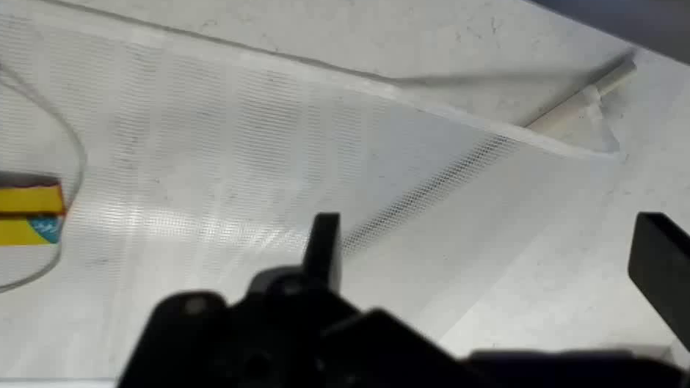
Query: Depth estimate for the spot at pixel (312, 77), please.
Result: 35.1 centimeters.
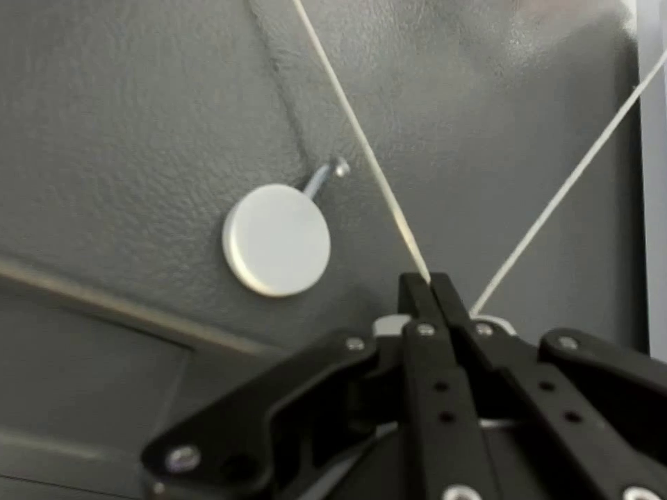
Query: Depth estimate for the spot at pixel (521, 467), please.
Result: 8.6 centimeters.
